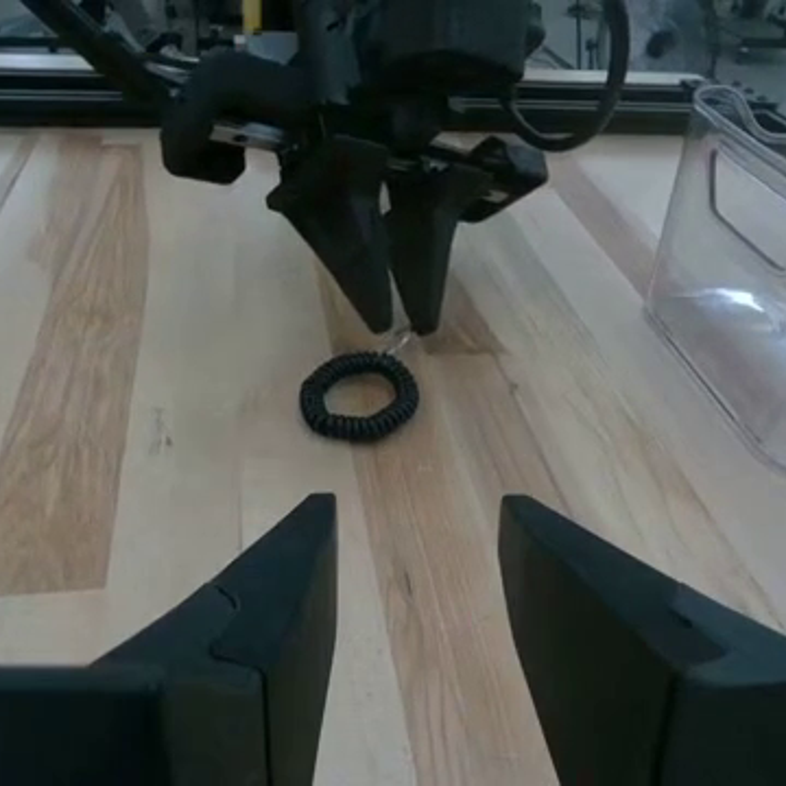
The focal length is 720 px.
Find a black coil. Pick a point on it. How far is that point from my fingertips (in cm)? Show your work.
Where the fingertips would meet: at (425, 521), depth ≈ 10.9 cm
Black coil: at (341, 426), depth ≈ 27.9 cm
Ahead = object depth − fingertip depth = 27.9 − 10.9 = 17.0 cm
Right of the fingertips ≈ -1.6 cm
Down from the fingertips ≈ -0.8 cm
Straight-line distance = √(ahead² + right² + down²) = √(17.0² + (-1.6)² + (-0.8)²) = 17.1 cm
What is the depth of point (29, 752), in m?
0.037
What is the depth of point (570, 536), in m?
0.089
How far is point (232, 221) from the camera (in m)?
0.418
